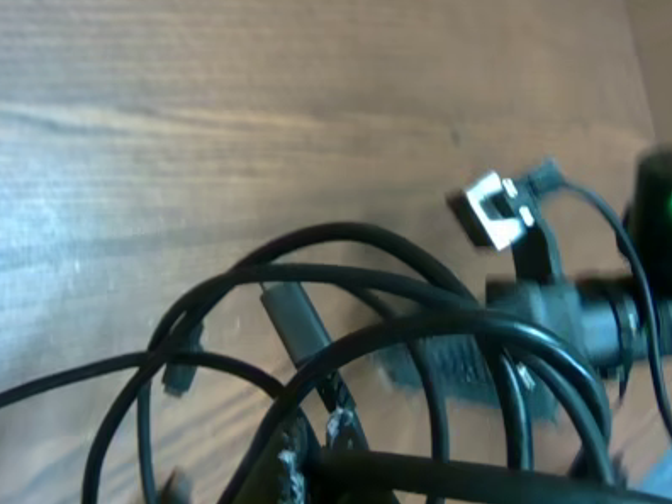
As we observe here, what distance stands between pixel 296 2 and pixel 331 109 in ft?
0.269

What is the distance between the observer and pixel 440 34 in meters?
0.523

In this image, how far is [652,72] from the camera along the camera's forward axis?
87.1cm

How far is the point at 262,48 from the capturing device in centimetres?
37.7

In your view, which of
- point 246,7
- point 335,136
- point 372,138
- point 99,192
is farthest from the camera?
point 372,138

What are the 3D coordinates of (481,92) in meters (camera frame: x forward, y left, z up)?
(0.555, -0.145, 0.160)

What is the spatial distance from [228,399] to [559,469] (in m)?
0.341

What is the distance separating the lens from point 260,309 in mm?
341

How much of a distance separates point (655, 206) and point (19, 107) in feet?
1.098

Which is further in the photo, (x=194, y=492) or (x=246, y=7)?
(x=246, y=7)

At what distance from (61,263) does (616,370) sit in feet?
1.019

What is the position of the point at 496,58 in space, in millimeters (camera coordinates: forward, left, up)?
(586, -169, 205)

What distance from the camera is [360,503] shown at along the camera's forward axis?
0.211ft

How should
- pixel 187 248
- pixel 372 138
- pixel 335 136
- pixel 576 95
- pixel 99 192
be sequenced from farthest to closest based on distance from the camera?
1. pixel 576 95
2. pixel 372 138
3. pixel 335 136
4. pixel 187 248
5. pixel 99 192

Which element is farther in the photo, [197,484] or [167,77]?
[167,77]

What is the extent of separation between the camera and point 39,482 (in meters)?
0.248

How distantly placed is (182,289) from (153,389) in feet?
0.185

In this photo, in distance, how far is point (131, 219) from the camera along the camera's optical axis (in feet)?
0.976

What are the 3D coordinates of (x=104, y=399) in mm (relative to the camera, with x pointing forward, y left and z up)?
(273, 116, -74)

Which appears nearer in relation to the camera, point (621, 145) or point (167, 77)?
point (167, 77)

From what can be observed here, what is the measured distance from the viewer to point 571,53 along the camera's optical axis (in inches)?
28.10

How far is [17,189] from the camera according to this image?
0.262 meters

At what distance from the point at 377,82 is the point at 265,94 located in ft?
0.387
